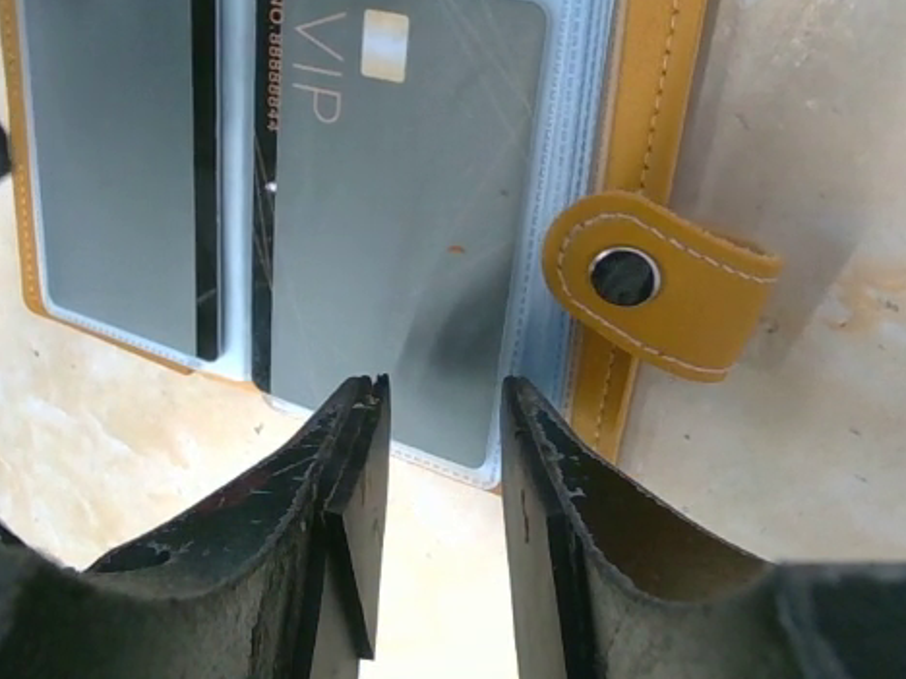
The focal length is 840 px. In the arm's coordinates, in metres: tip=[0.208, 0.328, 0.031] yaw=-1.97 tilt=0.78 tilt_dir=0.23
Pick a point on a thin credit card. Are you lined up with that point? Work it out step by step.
Thin credit card: at (401, 60)
Spot straight below the gripper: (453, 383)
Gap right in the picture ≈ -0.008 m
Gap up in the picture ≈ 0.057 m
Picture right, in the arm's axes = (cos(yaw), sin(yaw)) = (cos(-1.97), sin(-1.97)) = (-0.389, -0.921)
Picture up, in the arm's axes = (-sin(yaw), cos(yaw)) = (0.921, -0.389)
Move = gap right × picture right + gap up × picture up = -0.008 × (-0.389, -0.921) + 0.057 × (0.921, -0.389) = (0.056, -0.015) m
Target = tip + move = (0.208, 0.328) + (0.056, -0.015) = (0.264, 0.313) m
Distance to move = √(0.056² + (-0.015)²) = 0.058 m
Lined up (within 0.02 m)? 0.058 ≥ 0.02, so no
